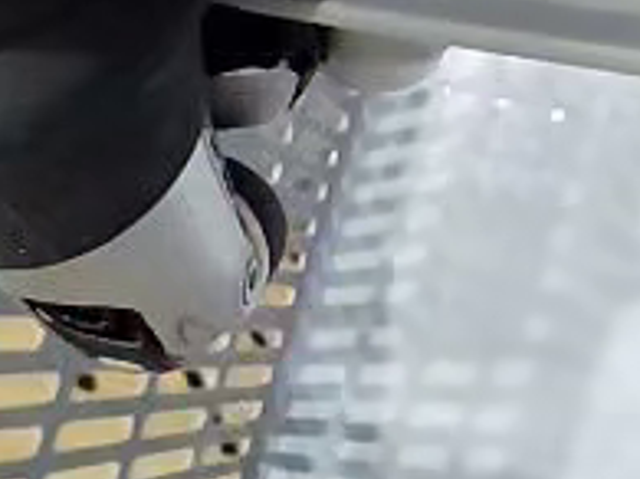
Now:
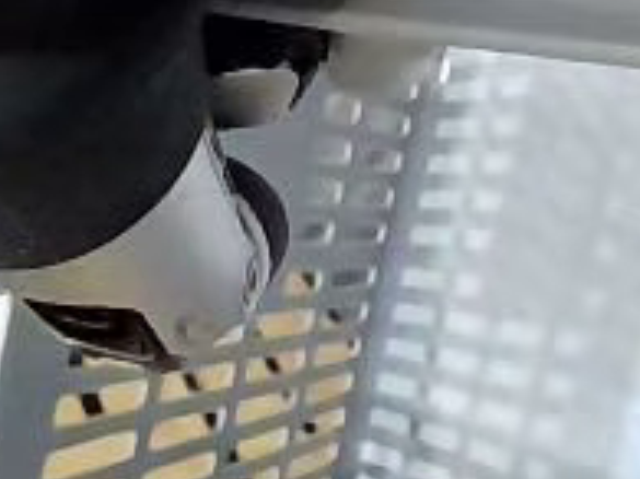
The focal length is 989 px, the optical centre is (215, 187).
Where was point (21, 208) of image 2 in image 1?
on the gripper
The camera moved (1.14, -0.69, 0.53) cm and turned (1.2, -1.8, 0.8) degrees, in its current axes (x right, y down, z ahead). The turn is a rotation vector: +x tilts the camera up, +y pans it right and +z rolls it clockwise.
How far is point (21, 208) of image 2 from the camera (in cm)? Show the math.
In image 1: it moves with the camera, so can't triangulate
Depth ≈ 7.7 cm
